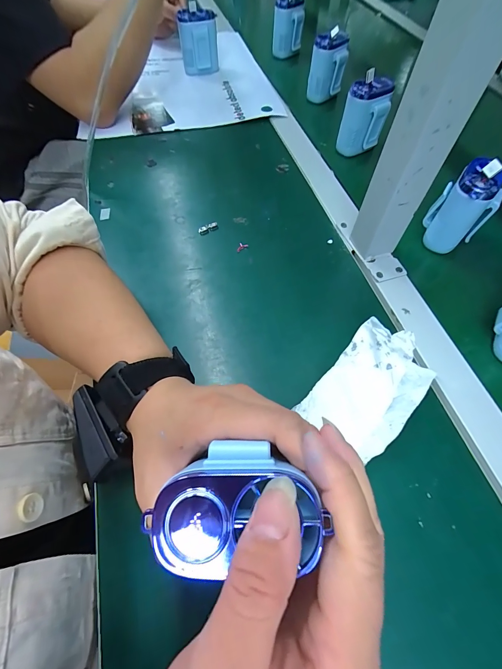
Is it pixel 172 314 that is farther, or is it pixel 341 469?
pixel 172 314

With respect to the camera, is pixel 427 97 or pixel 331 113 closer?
pixel 427 97

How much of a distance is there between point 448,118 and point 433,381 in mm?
207

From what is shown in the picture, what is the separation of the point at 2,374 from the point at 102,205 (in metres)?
0.301

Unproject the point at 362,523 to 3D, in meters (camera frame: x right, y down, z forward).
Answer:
(0.040, 0.067, 0.107)

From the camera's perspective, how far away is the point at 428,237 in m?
0.359

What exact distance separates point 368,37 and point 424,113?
946mm

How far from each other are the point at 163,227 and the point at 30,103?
35.4 centimetres

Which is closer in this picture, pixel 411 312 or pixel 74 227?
pixel 74 227

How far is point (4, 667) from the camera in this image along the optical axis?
0.135 meters

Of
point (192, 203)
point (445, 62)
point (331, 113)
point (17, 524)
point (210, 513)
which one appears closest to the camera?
point (210, 513)

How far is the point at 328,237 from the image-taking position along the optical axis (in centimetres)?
36.5

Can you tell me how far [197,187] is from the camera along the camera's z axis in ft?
1.373

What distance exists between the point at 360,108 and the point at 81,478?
534mm

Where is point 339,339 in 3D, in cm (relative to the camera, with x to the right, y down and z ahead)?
(8.7, 0.5, 29.7)

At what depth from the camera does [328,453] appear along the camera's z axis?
0.403 feet

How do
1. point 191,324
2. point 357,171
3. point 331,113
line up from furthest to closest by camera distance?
point 331,113 > point 357,171 > point 191,324

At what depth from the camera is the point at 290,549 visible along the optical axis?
0.337 feet

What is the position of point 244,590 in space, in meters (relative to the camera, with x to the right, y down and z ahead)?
(-0.002, 0.080, 0.094)

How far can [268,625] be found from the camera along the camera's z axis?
0.091m

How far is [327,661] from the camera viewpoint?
0.094 metres

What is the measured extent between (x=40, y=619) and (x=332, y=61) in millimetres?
714

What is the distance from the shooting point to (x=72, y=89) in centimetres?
43.9
